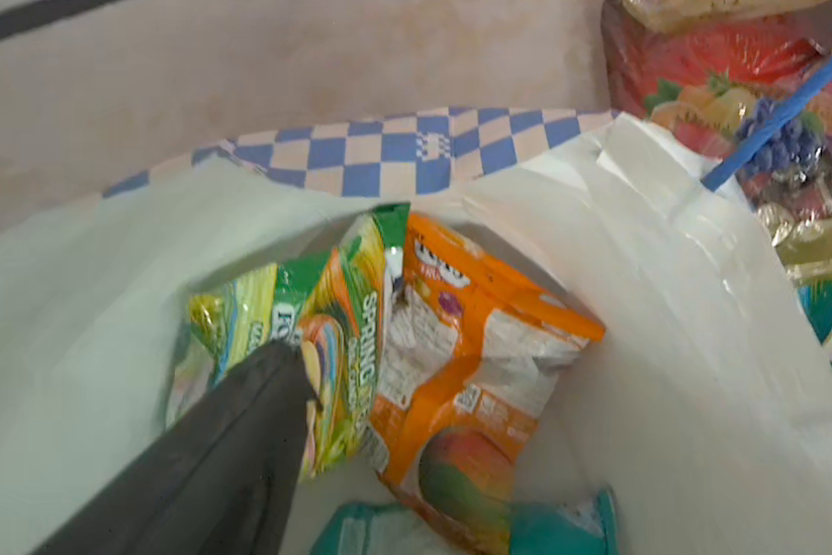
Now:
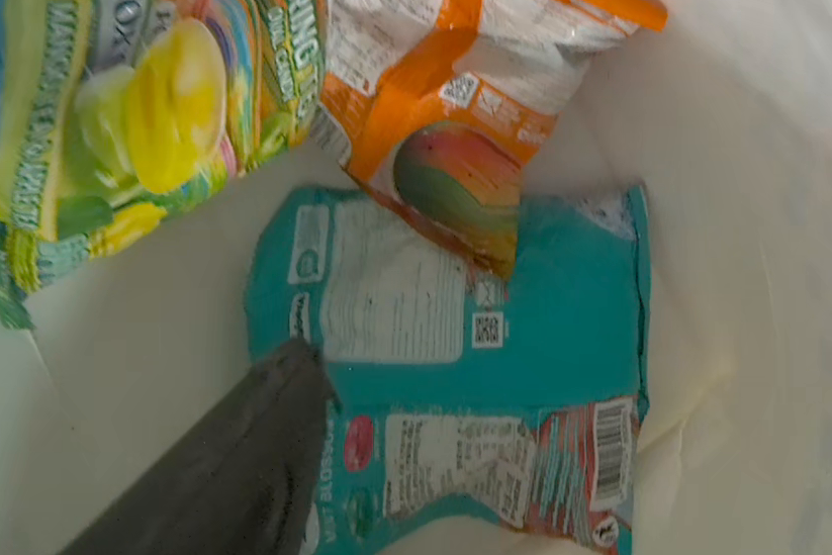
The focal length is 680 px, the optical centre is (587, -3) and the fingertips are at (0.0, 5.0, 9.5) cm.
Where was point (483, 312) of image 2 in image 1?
out of view
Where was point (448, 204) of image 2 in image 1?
[456, 496]
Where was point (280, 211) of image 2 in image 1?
[329, 525]
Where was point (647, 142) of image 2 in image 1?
[608, 446]
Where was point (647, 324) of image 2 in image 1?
out of view
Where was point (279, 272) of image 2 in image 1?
out of view
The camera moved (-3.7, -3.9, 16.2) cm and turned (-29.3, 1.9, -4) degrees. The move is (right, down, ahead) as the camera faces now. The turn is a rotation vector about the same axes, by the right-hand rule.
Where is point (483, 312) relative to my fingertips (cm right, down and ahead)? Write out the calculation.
Same point in image 1: out of view, so can't triangulate
Estimated depth: about 26.9 cm
Right of the camera: about -4.1 cm
Down from the camera: about 11.7 cm
From the fingertips = (right, down, depth) - fingertips = (-4.1, 11.7, 26.9) - (0.0, 5.0, 9.5) = (-4.1, 6.7, 17.4) cm
Would the fingertips close on that exact spot? no
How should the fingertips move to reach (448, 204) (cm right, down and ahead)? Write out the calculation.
Same point in image 1: (456, 496)
Lens distortion: small, but non-square pixels can throw off triangulation
Estimated depth: about 25.8 cm
Right of the camera: about -5.3 cm
Down from the camera: about 7.4 cm
From the fingertips = (right, down, depth) - fingertips = (-5.3, 7.4, 25.8) - (0.0, 5.0, 9.5) = (-5.3, 2.4, 16.3) cm
Would the fingertips close on that exact spot? no
